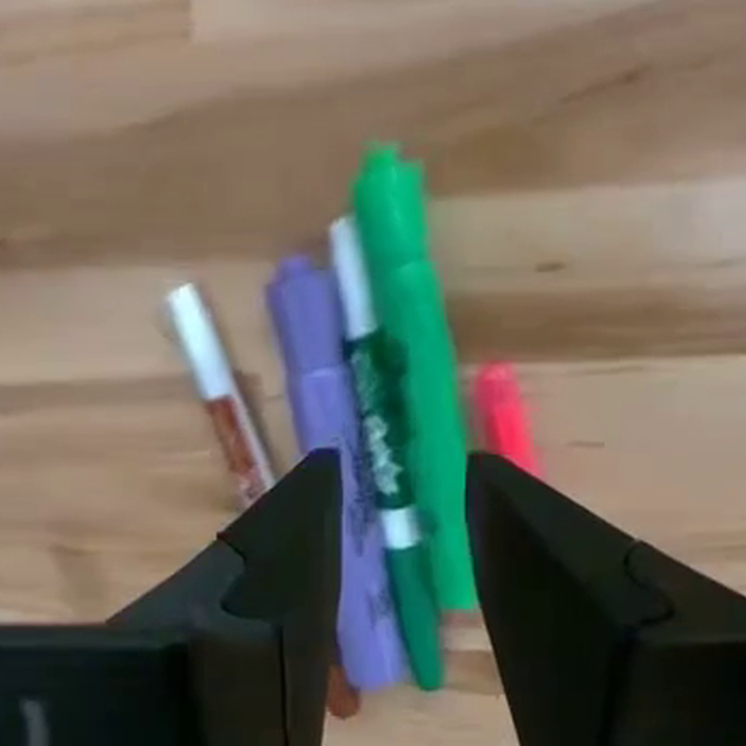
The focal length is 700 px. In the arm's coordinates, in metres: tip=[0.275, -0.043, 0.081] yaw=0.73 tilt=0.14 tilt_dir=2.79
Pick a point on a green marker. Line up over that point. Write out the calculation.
Green marker: at (399, 339)
Going straight down, the gripper lands at: (409, 380)
Offset right in the image ≈ -0.003 m
Offset up in the image ≈ 0.010 m
Image right, in the arm's axes = (cos(yaw), sin(yaw)) = (cos(0.73), sin(0.73)) = (0.745, 0.667)
Image up, in the arm's axes = (-sin(yaw), cos(yaw)) = (-0.667, 0.745)
Move = offset right × image right + offset up × image up = -0.003 × (0.745, 0.667) + 0.010 × (-0.667, 0.745) = (-0.009, 0.005) m
New position = tip + move = (0.275, -0.043) + (-0.009, 0.005) = (0.266, -0.038) m
Distance to move = √((-0.009)² + 0.005²) = 0.010 m
Lined up to begin with (within 0.02 m)? 0.010 < 0.02, so yes
